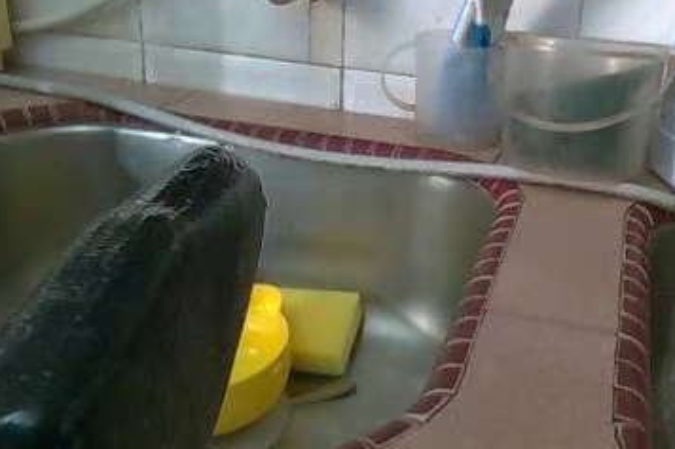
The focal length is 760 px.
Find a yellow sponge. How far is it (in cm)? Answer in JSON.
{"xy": [323, 317], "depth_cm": 58.3}
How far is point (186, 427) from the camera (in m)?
0.075
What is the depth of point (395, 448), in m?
0.280
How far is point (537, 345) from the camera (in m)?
0.347
